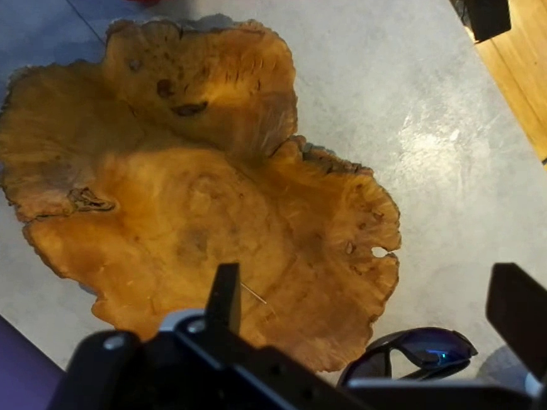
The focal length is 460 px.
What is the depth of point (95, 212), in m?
0.333
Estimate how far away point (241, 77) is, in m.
0.317
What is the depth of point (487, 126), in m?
0.373
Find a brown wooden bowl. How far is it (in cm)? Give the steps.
Pixel: (186, 207)
Edges: (83, 286), (302, 136)
Span in pixels = sqrt((302 - 83)**2 + (286 - 136)**2) = 265 px
Actual span ~ 19.7 cm
Depth = focal length * actual span / span in pixels = 460 * 19.7 / 265 = 34.2 cm
